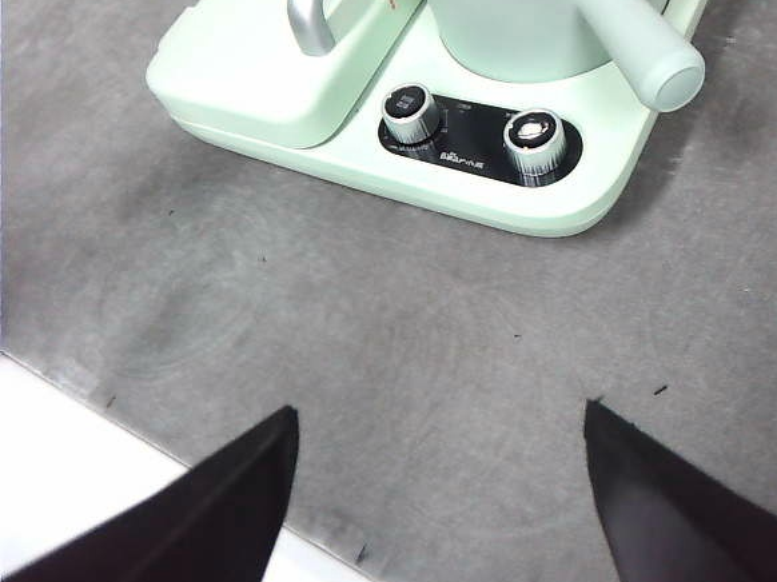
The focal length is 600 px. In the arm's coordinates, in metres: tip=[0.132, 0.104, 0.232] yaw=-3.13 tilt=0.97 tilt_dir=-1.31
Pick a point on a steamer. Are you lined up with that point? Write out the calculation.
Steamer: at (521, 16)
Spot straight below the gripper: (582, 559)
Offset right in the picture ~ 0.014 m (measured parallel to the ground, though from here the point appears left of the landing spot)
Offset up in the picture ~ 0.258 m
Picture right, in the arm's axes = (cos(yaw), sin(yaw)) = (cos(-3.13), sin(-3.13)) = (-1.000, -0.012)
Picture up, in the arm's axes = (-sin(yaw), cos(yaw)) = (0.012, -1.000)
Move = offset right * picture right + offset up * picture up = 0.014 * (-1.000, -0.012) + 0.258 * (0.012, -1.000) = (-0.011, -0.258) m
Goal = tip + move = (0.132, 0.104) + (-0.011, -0.258) = (0.121, -0.154) m
Length of the move = sqrt((-0.011)**2 + (-0.258)**2) = 0.258 m
Lined up (within 0.02 m)? 0.258 >= 0.02, so no
